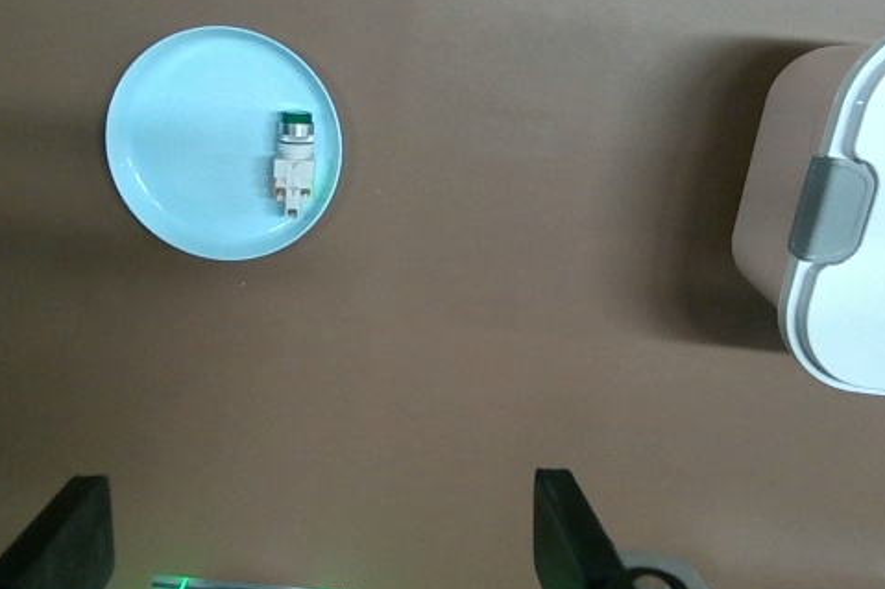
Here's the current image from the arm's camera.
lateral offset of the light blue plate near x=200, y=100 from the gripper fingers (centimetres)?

12.6 to the left

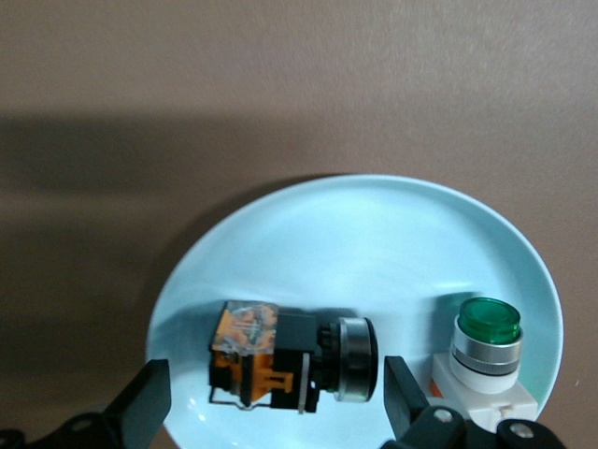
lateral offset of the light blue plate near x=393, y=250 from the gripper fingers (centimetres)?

5.0 to the right

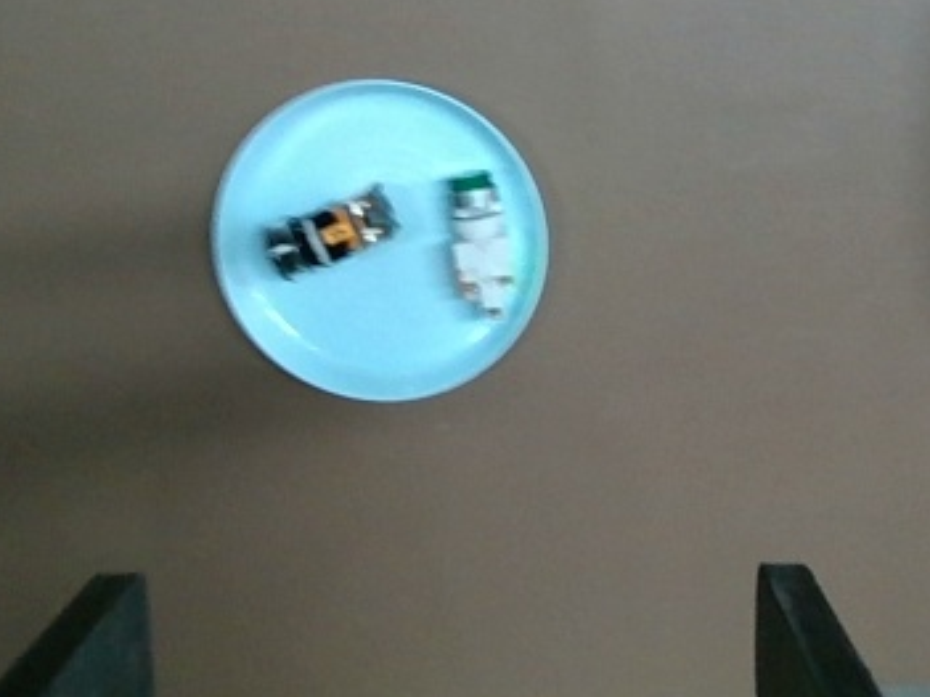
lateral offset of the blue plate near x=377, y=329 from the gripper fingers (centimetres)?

7.7 to the left

